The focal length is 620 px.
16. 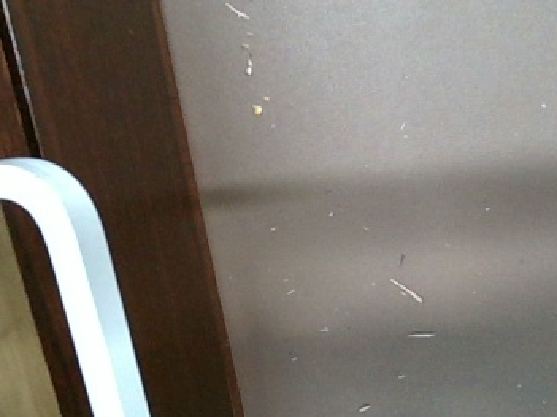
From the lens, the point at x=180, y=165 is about 27.1 centimeters away.
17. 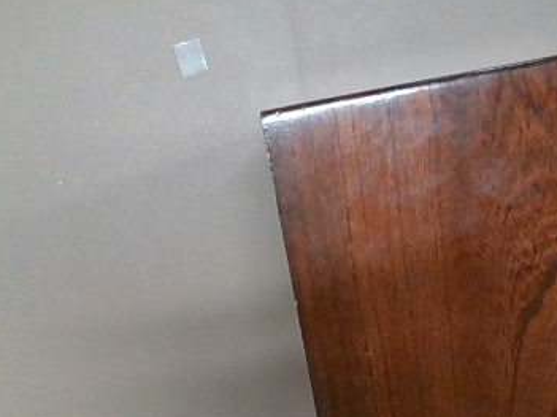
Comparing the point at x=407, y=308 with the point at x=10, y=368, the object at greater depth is the point at x=10, y=368.
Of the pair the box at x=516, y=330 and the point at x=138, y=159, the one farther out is the point at x=138, y=159.
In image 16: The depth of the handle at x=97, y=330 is 12.9 centimeters.
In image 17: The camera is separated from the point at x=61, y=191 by 56.7 centimeters.
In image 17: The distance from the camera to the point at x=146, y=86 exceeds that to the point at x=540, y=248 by 20.3 centimeters.
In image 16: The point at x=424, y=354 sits 28.1 centimeters from the camera.
